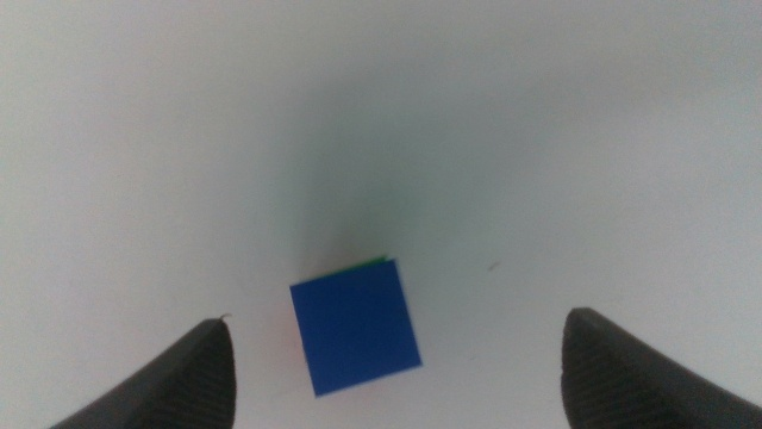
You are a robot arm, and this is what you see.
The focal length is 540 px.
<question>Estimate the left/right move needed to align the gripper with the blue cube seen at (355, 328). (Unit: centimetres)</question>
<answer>left: 1.6 cm</answer>
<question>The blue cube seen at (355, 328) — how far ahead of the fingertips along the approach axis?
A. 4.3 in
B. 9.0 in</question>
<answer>A. 4.3 in</answer>
